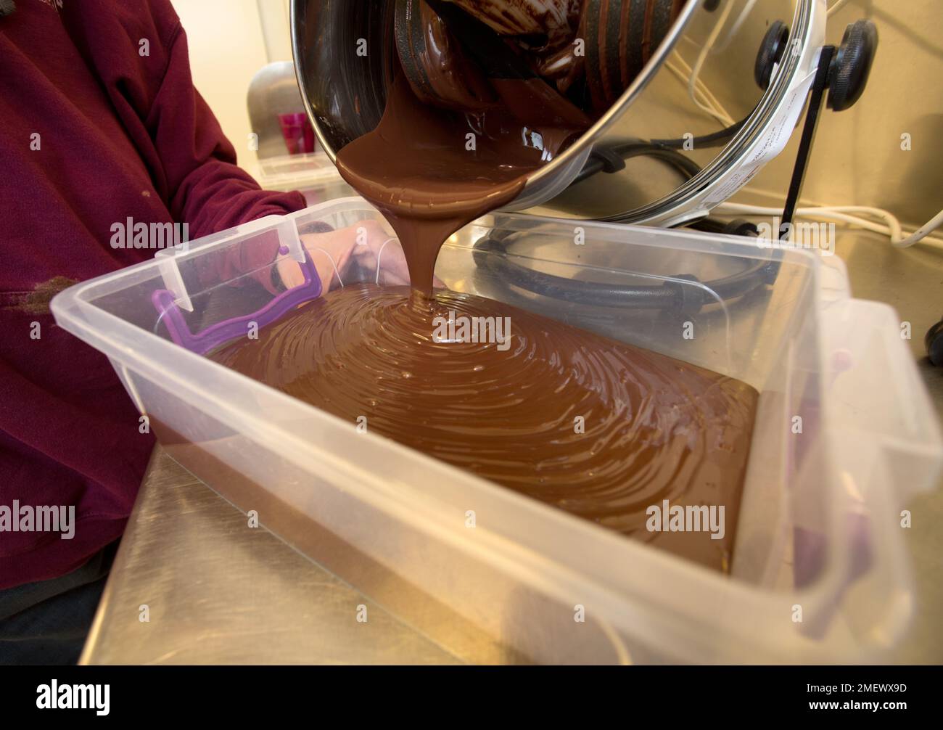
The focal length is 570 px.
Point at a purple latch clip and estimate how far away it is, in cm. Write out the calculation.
Location: (238, 321)
Edge pixels: (168, 331), (320, 288)
Span in the image = √((320 − 168)² + (331 − 288)²) = 158 px
True span ≈ 11.0 cm
Depth = focal length × true span ÷ span in the image = 570 × 11.0 ÷ 158 = 39.7 cm
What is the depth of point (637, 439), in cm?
30.3
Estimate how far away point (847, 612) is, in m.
0.17
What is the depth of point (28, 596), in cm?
38.2
